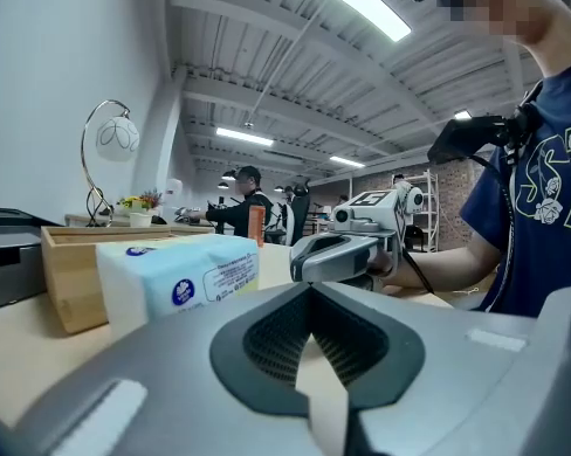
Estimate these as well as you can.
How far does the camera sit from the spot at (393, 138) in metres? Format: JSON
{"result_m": 3.13}
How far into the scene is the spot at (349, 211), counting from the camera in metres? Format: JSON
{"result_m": 0.22}
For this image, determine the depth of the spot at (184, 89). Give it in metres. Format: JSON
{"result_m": 2.01}
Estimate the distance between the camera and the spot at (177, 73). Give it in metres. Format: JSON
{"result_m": 1.72}
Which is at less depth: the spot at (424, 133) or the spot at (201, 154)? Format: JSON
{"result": "spot at (424, 133)"}
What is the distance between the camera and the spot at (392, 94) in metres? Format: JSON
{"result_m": 1.78}
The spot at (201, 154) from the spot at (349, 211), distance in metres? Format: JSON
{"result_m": 5.47}
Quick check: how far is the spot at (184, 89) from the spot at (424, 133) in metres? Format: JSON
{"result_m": 4.68}
